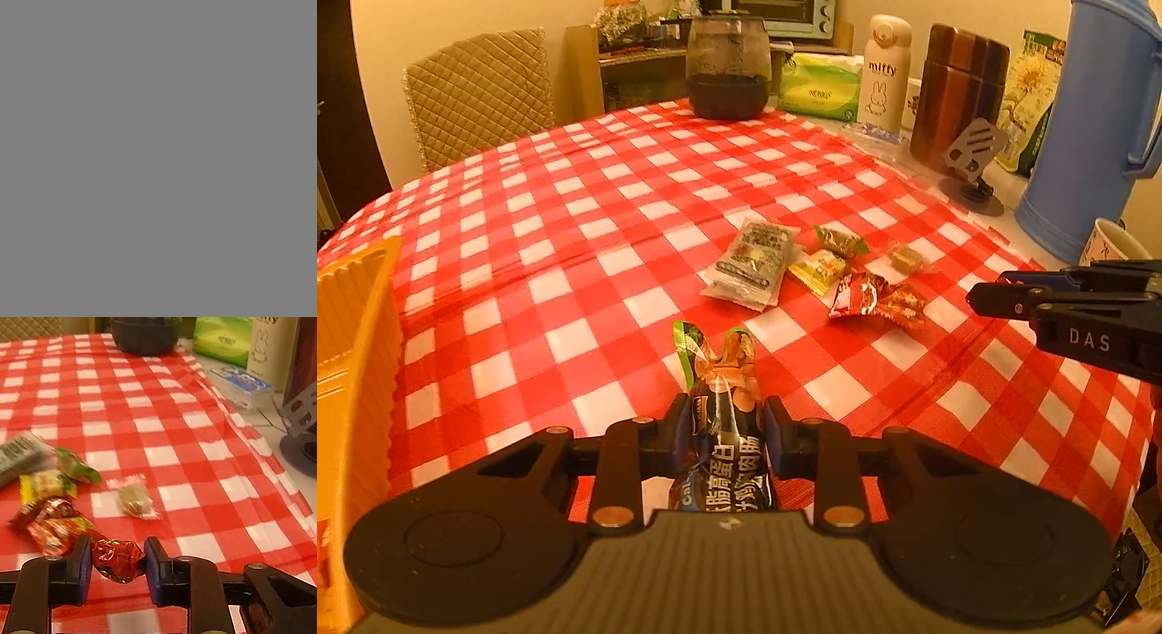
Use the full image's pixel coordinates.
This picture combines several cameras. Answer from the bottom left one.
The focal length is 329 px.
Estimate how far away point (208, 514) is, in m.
0.243
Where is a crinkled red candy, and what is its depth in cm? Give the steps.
Position in the image: (119, 559)
Opposite edges: (111, 580), (120, 540)
Apparent size = sqrt((120 - 111)^2 + (580 - 540)^2) = 41 px
Real size: about 1.6 cm
Distance = focal length * real size / apparent size = 329 * 1.6 / 41 = 12.8 cm
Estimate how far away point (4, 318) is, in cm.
110.3
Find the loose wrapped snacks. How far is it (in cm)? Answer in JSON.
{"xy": [49, 487], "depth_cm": 25.5}
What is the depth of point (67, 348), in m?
0.583
